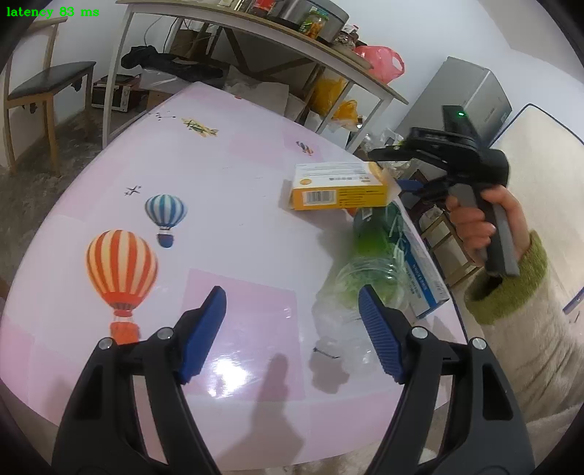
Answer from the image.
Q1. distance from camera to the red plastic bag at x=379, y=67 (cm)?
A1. about 73.2cm

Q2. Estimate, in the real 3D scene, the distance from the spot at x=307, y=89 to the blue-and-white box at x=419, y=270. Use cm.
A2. about 153.0cm

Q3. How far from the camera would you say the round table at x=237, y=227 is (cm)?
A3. about 21.5cm

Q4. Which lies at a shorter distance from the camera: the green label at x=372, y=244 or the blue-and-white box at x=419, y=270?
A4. the green label

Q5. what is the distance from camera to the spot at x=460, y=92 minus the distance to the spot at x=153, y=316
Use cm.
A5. about 108.7cm

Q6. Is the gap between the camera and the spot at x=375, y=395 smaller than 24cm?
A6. yes

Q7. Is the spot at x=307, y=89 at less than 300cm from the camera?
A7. yes

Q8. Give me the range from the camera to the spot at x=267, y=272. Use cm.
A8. about 19.7cm

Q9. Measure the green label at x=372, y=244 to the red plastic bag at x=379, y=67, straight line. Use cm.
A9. about 95.1cm

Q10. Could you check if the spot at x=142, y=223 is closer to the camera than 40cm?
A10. yes

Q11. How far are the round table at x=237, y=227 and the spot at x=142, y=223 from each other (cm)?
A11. about 9.3cm

